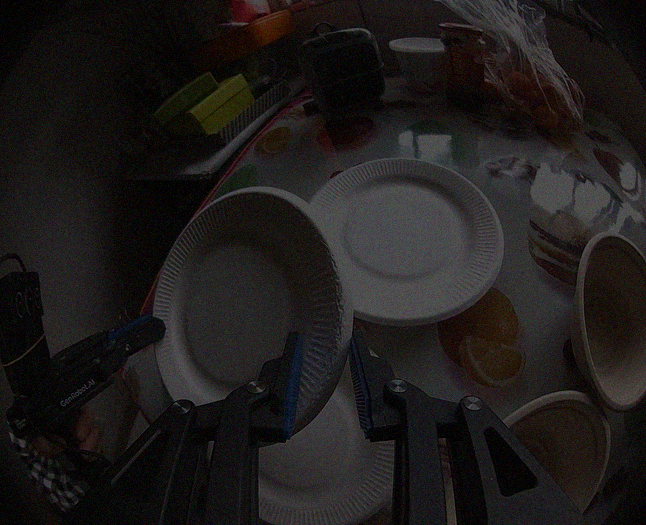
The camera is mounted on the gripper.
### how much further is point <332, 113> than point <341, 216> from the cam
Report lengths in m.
Roughly 0.117 meters

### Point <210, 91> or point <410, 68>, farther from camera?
Point <210, 91>

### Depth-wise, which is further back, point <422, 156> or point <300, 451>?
Point <422, 156>

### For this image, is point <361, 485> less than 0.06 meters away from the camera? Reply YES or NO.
NO

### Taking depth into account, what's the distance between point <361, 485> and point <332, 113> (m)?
Roughly 0.456 meters

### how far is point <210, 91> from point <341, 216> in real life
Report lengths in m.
Roughly 0.446 meters

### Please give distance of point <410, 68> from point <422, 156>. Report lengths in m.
Roughly 0.202 meters

